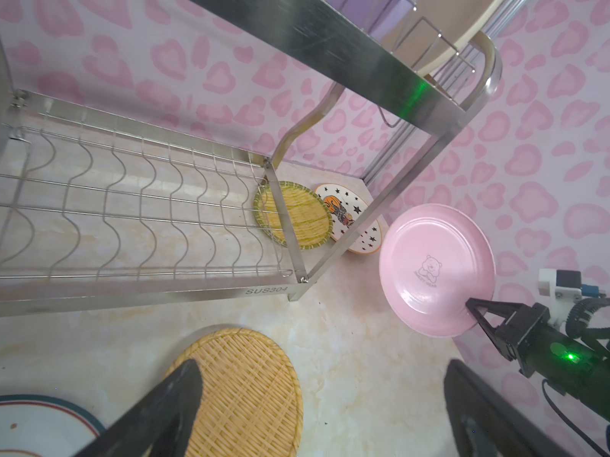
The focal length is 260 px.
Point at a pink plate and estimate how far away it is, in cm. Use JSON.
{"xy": [437, 264], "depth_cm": 44.4}
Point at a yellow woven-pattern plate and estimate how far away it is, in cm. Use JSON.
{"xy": [249, 413], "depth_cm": 31.8}
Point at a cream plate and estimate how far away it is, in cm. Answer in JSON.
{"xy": [346, 205], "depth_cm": 72.6}
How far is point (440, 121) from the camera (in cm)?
23.4
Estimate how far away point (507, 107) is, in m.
0.632
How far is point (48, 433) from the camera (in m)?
0.224
